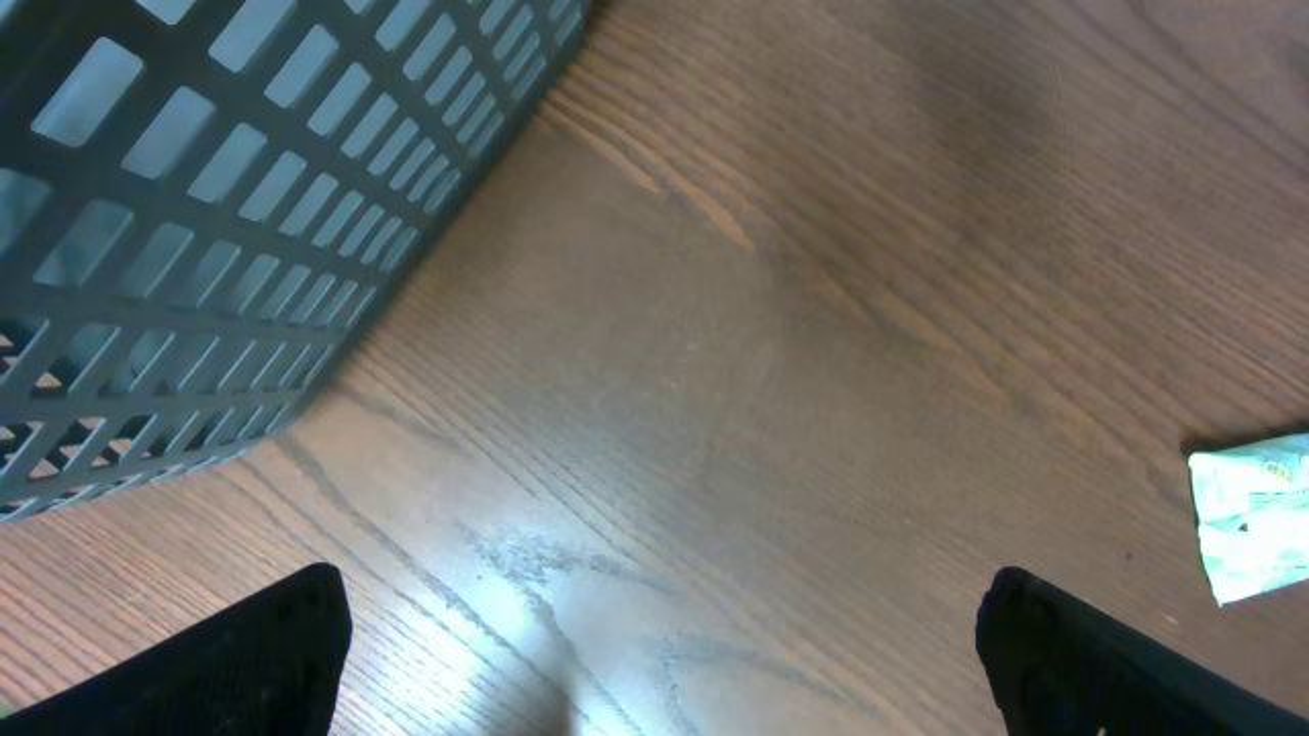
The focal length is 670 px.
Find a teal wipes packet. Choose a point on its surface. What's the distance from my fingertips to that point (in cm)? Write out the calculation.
Where the fingertips would meet: pixel (652, 604), depth ≈ 9.5 cm
Teal wipes packet: pixel (1248, 479), depth ≈ 35.3 cm
Ahead = object depth − fingertip depth = 35.3 − 9.5 = 25.8 cm
Right of the fingertips ≈ 31.8 cm
Down from the fingertips ≈ 2.5 cm
Straight-line distance = √(ahead² + right² + down²) = √(25.8² + 31.8² + 2.5²) = 41.0 cm
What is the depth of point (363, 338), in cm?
37.8
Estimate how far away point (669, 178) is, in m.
0.376
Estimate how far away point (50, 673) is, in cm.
38.0
